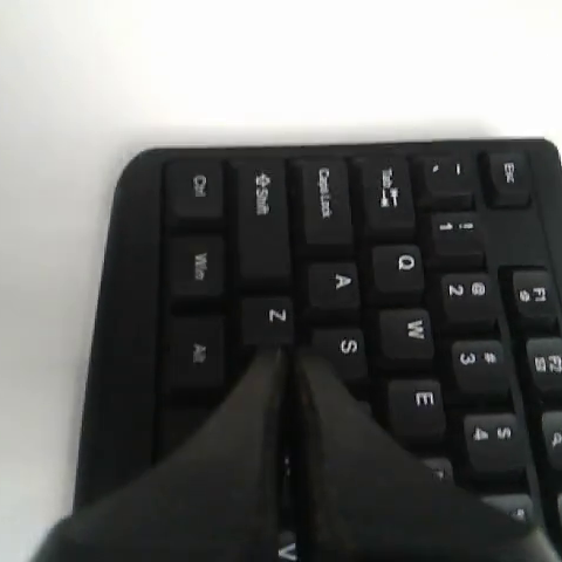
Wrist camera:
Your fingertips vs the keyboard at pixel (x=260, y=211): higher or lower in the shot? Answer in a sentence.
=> The fingertips are lower in the shot.
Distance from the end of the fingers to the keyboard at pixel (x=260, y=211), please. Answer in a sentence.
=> The keyboard at pixel (x=260, y=211) is located 6.7cm from the end effector's fingertips.
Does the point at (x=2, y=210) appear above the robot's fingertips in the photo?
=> Yes.
